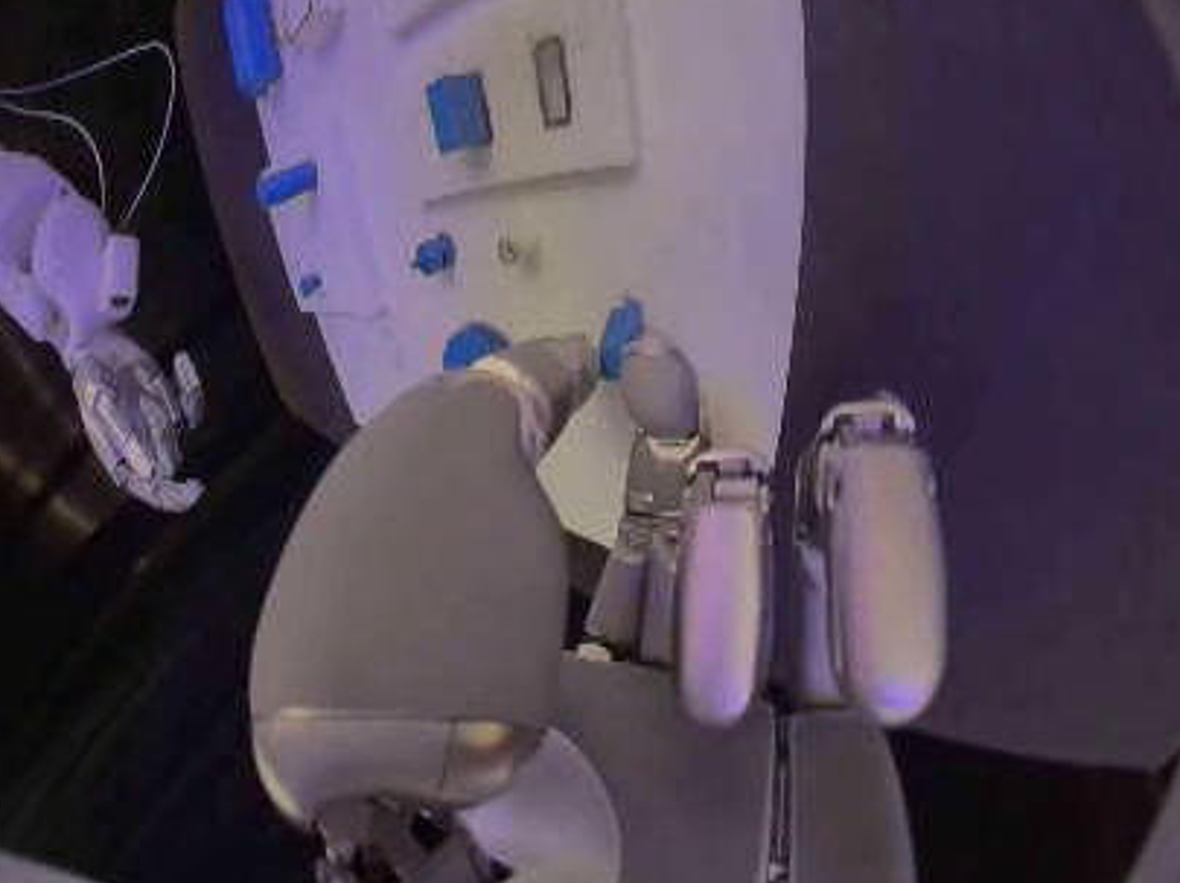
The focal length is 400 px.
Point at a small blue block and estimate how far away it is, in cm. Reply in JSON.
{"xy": [458, 115], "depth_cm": 12.2}
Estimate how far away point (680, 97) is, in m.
0.102
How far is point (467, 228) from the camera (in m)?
0.175
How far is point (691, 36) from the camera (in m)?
0.091
